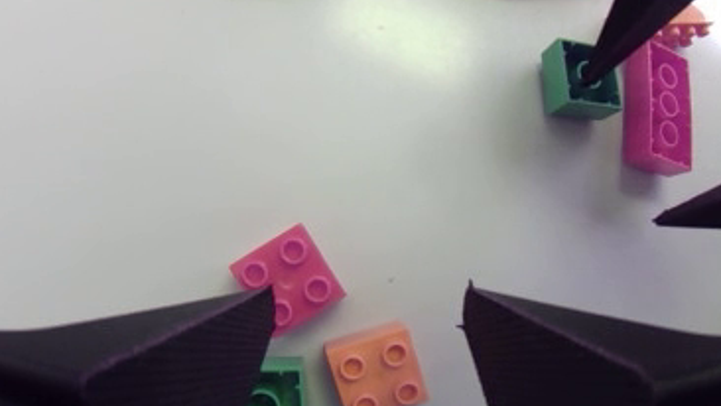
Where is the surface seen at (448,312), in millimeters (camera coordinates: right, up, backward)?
(36, -45, -179)

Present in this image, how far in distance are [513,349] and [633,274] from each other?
146 millimetres

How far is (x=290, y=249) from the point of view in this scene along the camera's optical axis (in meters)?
0.157

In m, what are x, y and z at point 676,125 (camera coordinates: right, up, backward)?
(0.161, 0.037, -0.184)

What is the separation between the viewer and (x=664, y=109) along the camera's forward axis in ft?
0.584

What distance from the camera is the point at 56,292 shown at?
164mm

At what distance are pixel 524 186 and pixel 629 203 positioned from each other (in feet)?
0.200

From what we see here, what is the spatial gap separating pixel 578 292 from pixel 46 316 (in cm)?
24.3

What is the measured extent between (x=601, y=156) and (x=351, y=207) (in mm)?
123

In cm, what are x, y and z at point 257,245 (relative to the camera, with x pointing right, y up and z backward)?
(-4.1, -1.7, -17.5)

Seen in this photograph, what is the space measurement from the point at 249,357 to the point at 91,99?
0.148 metres

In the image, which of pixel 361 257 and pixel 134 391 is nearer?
pixel 134 391

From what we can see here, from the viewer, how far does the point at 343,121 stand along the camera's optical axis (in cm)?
18.4

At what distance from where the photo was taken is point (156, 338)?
0.062 metres

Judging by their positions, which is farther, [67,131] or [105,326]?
[67,131]

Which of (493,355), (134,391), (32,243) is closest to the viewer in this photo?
(134,391)

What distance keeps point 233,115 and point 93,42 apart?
0.279ft

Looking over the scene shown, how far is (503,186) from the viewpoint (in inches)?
7.37

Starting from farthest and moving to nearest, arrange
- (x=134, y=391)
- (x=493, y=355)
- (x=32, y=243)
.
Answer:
(x=32, y=243)
(x=493, y=355)
(x=134, y=391)

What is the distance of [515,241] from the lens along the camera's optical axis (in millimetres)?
185

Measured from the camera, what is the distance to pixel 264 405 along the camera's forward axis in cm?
15.1

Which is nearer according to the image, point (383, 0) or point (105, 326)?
point (105, 326)

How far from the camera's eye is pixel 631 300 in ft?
0.615
